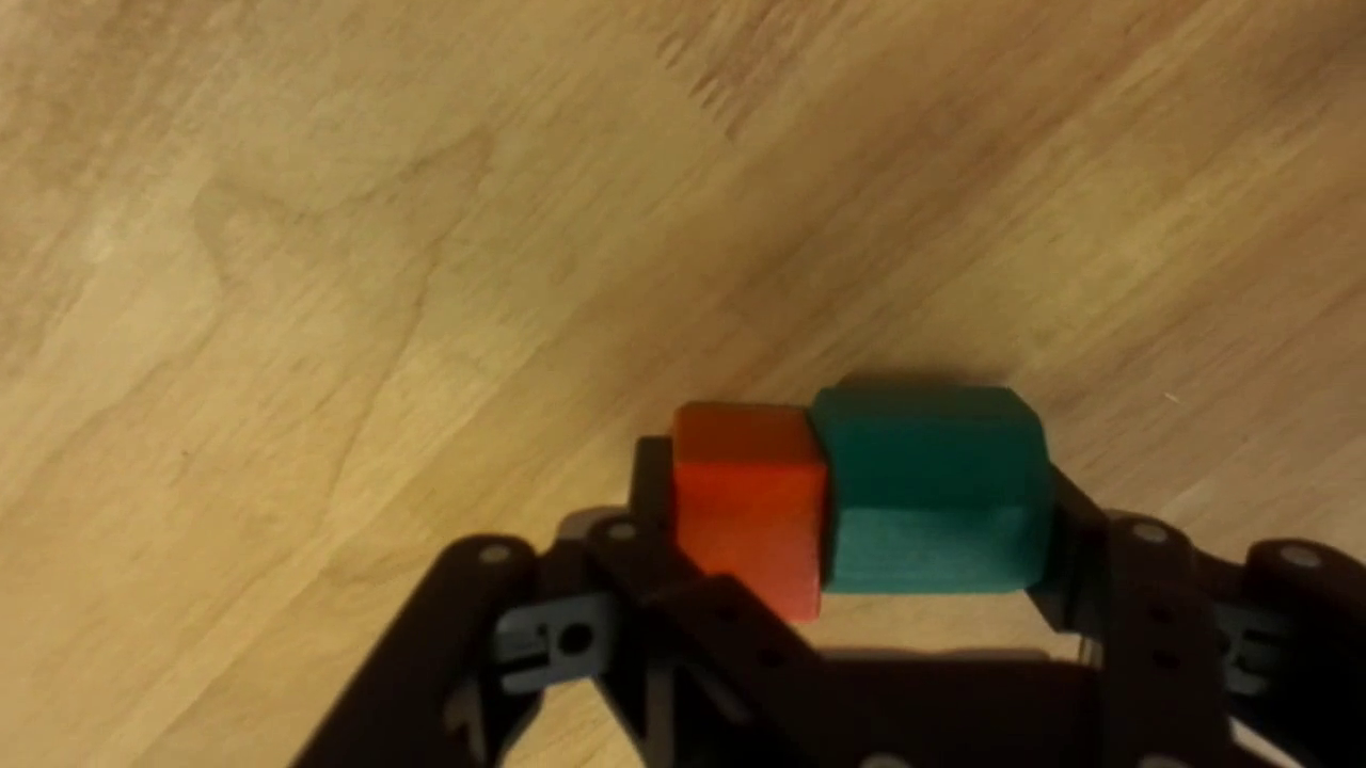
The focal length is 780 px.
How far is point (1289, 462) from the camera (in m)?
0.170
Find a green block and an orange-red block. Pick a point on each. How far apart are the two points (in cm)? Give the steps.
Green block: at (936, 449), depth ≈ 13.8 cm
Orange-red block: at (747, 449), depth ≈ 14.5 cm
Offset in the image plane ≈ 3.3 cm
Depth offset = 14.5 − 13.8 = 0.7 cm
Straight-line distance = √(offset in the image plane² + depth offset²) = √(3.3² + 0.7²) = 3.4 cm
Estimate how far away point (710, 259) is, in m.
0.161
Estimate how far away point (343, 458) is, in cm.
17.8
